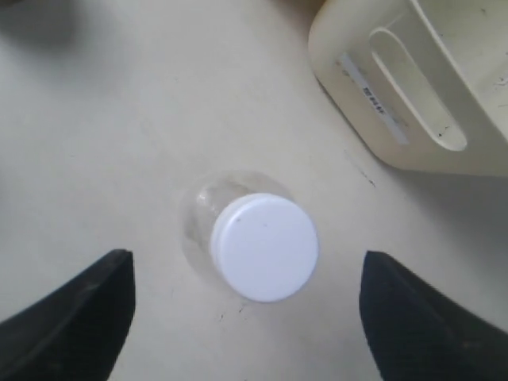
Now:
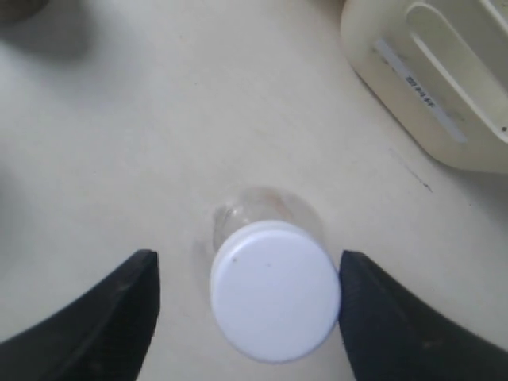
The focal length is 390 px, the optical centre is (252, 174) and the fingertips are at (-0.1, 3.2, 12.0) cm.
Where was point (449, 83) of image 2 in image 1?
[399, 95]
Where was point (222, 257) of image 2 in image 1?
[228, 219]
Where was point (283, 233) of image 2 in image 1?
[276, 199]
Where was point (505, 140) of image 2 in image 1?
[440, 143]
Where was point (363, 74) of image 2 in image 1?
[325, 82]
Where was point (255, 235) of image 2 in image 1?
[254, 201]
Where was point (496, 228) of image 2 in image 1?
[424, 218]
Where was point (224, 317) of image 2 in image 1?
[229, 268]
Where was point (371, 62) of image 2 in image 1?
[334, 73]
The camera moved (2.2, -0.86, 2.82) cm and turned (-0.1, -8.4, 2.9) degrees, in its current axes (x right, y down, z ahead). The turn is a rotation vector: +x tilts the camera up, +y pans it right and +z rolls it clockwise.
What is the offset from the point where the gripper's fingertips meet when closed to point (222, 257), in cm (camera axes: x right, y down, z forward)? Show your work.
In image 1: (228, 219)
Lens distortion: small
Corrected for the turn = (228, 219) rotated by (0.1, 8.4, -2.9) degrees = (288, 218)
Disparity in x = 288 − 222 = 66 px
Pixels from centre = 288 − 252 = 36 px
Depth = (focal length × move right − pixels from centre × move ahead) / disparity = (390 × 2.2 − 36 × 2.82) / 66 = (858 − 101.52) / 66 = 756.48 / 66 = 11.5 cm
Right of the camera = (x − centre x) × depth / focal length = (222 − 252) × 11.5 / 390 = -0.9 cm
Down from the camera = (y − centre y) × depth / focal length = (257 − 174) × 11.5 / 390 = 2.4 cm
From the fingertips = (right, down, depth) − fingertips = (-0.9, 2.4, 11.5) − (-0.1, 3.2, 12.0) = (-0.8, -0.8, -0.5) cm
Is that point where the fingertips would close? yes
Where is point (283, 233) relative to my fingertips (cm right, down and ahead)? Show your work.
In image 1: (276, 199)
Lens distortion: small
Corrected for the turn = (276, 199) rotated by (0.1, 8.4, -2.9) degrees = (336, 196)
Disparity in x = 336 − 283 = 53 px
Pixels from centre = 336 − 252 = 84 px
Depth = (focal length × move right − pixels from centre × move ahead) / disparity = (390 × 2.2 − 84 × 2.82) / 53 = (858 − 236.88) / 53 = 621.12 / 53 = 11.7 cm
Right of the camera = (x − centre x) × depth / focal length = (283 − 252) × 11.7 / 390 = 0.9 cm
Down from the camera = (y − centre y) × depth / focal length = (233 − 174) × 11.7 / 390 = 1.8 cm
From the fingertips = (right, down, depth) − fingertips = (0.9, 1.8, 11.7) − (-0.1, 3.2, 12.0) = (1.0, -1.4, -0.3) cm
Is that point where the fingertips would close? maybe
